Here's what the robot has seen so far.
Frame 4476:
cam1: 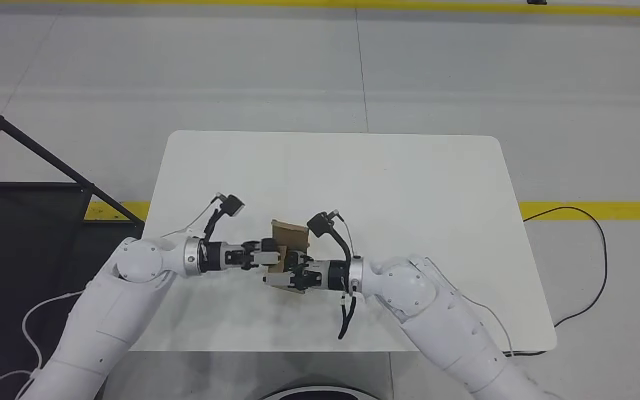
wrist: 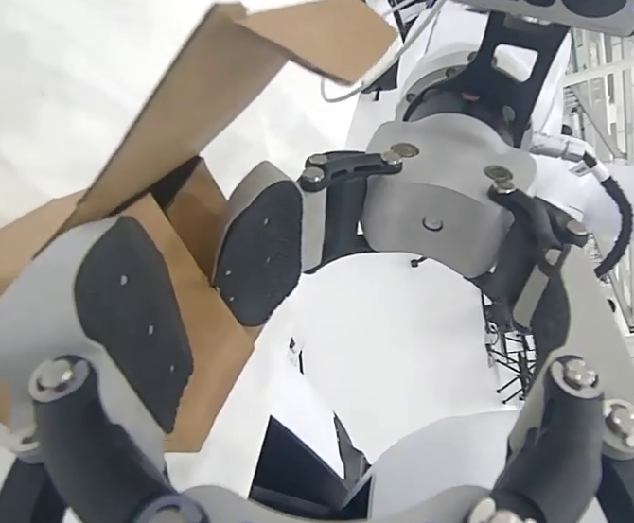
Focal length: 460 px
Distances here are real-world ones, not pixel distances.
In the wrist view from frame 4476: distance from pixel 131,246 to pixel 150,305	1.4 centimeters
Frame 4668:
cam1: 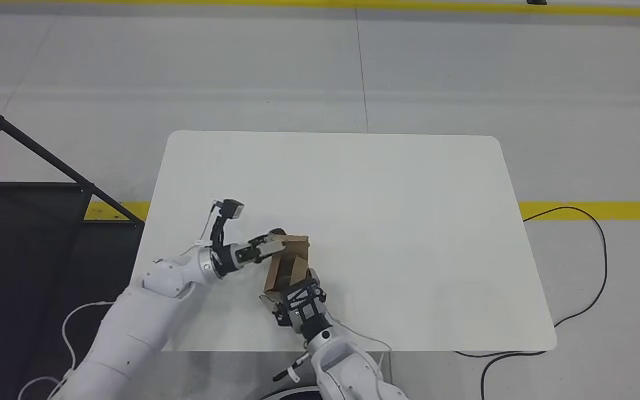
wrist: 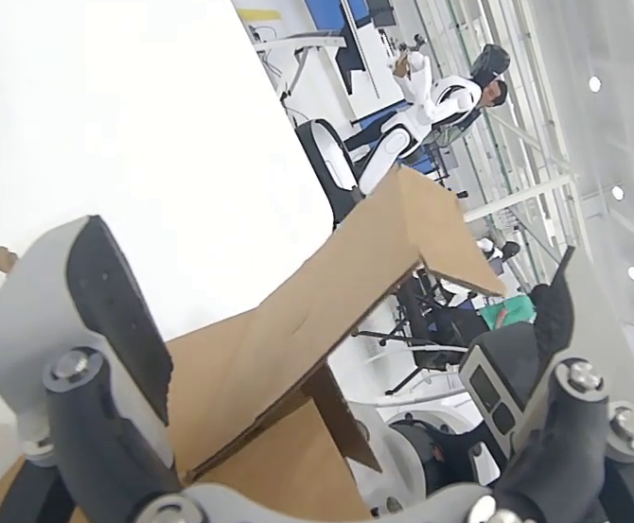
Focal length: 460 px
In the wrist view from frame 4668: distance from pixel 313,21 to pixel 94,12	507.6 centimeters
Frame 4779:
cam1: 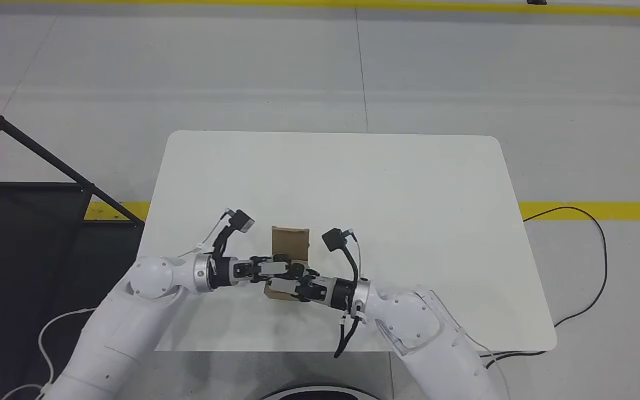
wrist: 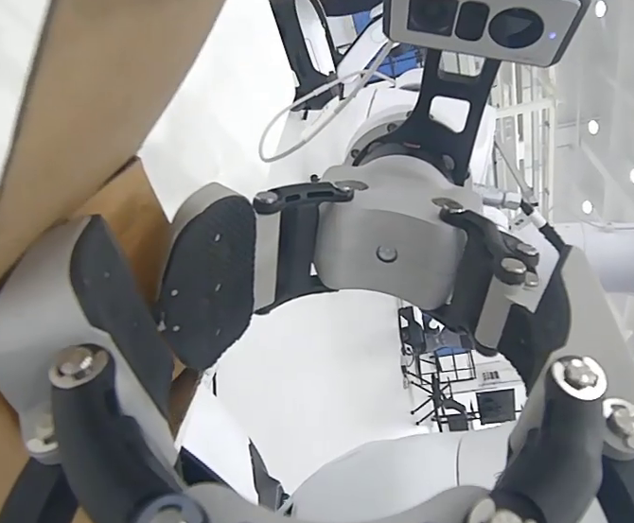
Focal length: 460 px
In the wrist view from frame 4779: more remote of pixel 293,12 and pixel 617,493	pixel 293,12
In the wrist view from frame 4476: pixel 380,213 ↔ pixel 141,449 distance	13.0 centimeters
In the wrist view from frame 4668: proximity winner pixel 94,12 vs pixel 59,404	pixel 59,404
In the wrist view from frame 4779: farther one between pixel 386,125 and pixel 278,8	pixel 278,8
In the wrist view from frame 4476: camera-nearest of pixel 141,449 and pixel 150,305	pixel 141,449
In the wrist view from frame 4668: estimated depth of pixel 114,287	9.5 centimeters
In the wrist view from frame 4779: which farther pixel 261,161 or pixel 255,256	pixel 261,161
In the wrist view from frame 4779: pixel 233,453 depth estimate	84.2 centimeters
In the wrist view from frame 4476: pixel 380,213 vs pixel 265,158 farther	pixel 265,158
